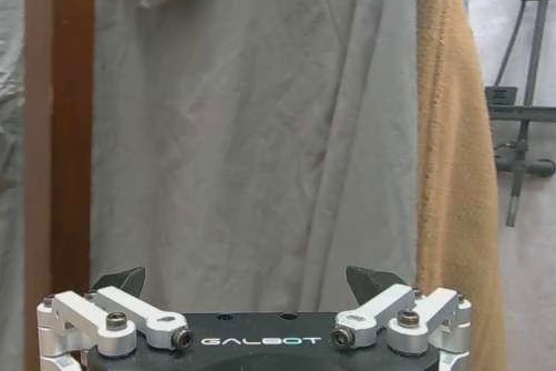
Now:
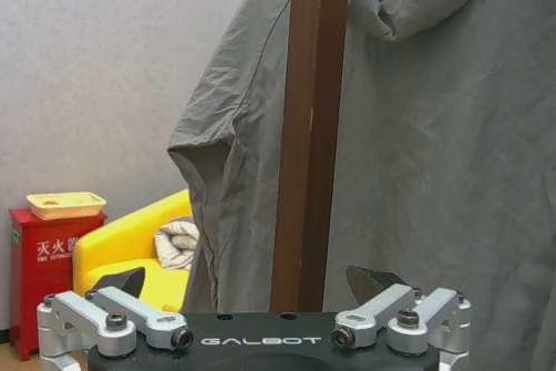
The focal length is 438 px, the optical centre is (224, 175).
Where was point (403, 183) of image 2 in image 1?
[171, 174]
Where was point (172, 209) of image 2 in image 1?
out of view
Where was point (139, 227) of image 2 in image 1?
out of view
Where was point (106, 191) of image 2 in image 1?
out of view
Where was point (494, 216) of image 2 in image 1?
[253, 208]
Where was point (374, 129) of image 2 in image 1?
[145, 113]
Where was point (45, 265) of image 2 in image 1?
out of view
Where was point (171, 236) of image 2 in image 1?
out of view
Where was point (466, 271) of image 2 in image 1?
[228, 272]
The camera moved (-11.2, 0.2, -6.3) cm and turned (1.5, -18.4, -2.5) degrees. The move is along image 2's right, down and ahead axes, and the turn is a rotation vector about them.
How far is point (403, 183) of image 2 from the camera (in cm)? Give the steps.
Match in image 1: (171, 174)
Lens distortion: small
With the camera's turn undone = (171, 174) rotated by (-1.5, 18.4, 2.5) degrees = (313, 186)
Shift in x = 313 - 403 = -90 px
Pixels from centre = 313 - 224 = 89 px
Depth = (focal length * move right - pixels from centre * move ahead) / shift = (438 * (-11.2) - 89 * (-6.3)) / (-90) = (-4905.6 - (-560.7)) / (-90) = -4344.9 / (-90) = 48.3 cm
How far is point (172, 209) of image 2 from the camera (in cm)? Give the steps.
Match in image 1: out of view, so can't triangulate
Depth ≈ 190.7 cm
